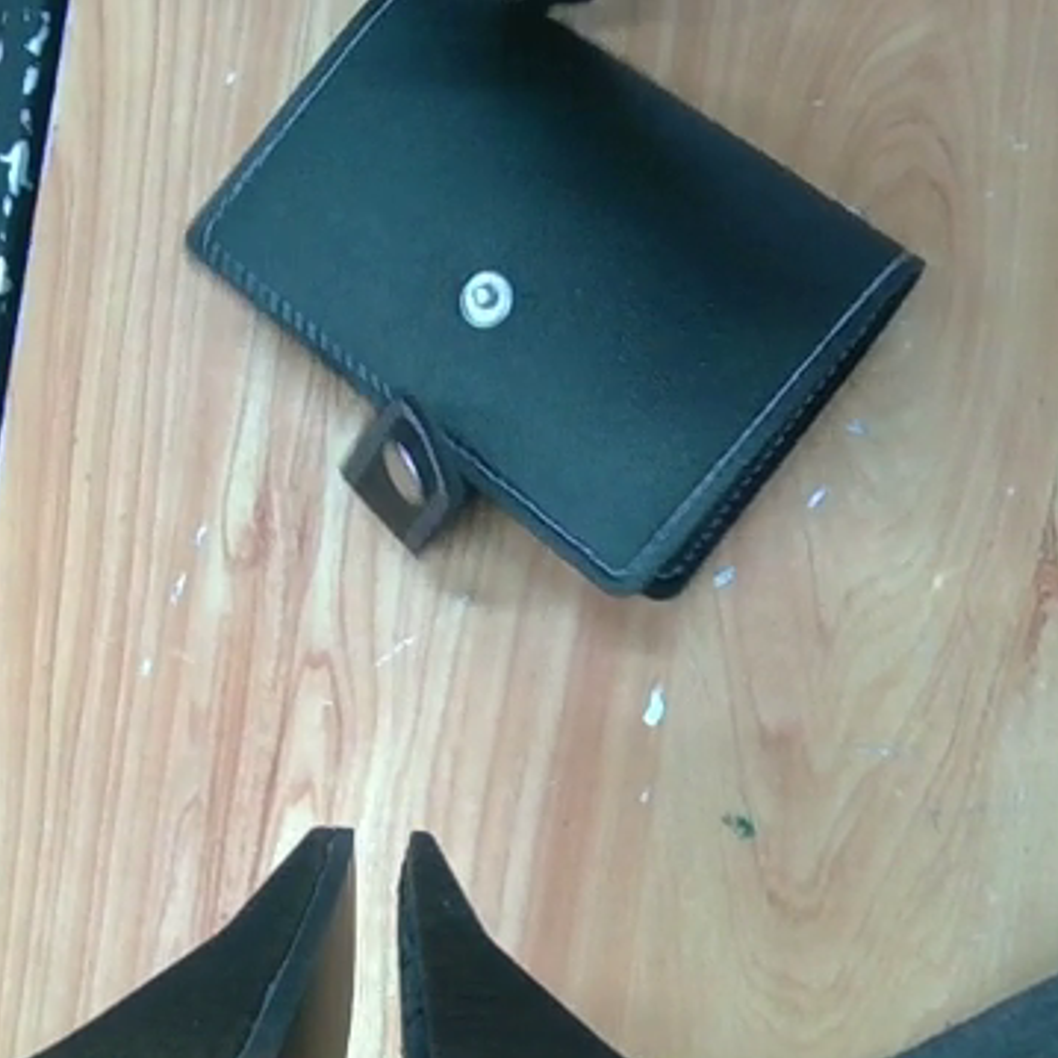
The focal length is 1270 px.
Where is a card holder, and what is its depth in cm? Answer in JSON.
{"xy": [590, 296], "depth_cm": 21.3}
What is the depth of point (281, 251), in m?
0.225
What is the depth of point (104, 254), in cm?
25.5
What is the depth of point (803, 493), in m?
0.225
